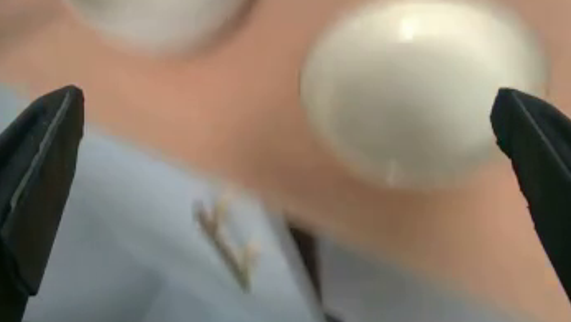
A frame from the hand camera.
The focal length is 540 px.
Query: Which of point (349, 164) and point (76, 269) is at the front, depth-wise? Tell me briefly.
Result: Point (349, 164), by the look of it.
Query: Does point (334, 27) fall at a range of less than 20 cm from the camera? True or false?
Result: False.
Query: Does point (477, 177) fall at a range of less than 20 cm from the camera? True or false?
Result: False.
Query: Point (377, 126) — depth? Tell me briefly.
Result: Its depth is about 30.9 cm.
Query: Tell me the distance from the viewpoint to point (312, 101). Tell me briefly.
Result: That's 31.6 cm.
